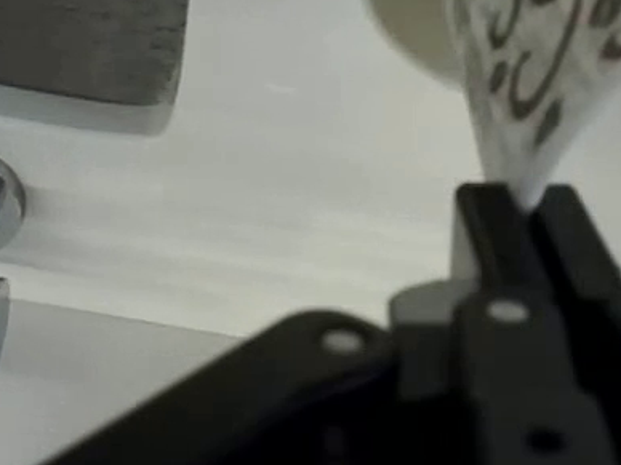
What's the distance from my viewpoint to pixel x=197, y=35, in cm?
Approx. 38 centimetres.
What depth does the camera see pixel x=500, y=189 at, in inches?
Approx. 6 inches.
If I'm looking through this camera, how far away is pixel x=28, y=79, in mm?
Approx. 432 millimetres.
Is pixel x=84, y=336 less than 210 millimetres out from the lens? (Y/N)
N.
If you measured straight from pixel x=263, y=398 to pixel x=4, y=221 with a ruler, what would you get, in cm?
Approx. 34 centimetres.
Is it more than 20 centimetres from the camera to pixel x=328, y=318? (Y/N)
N.
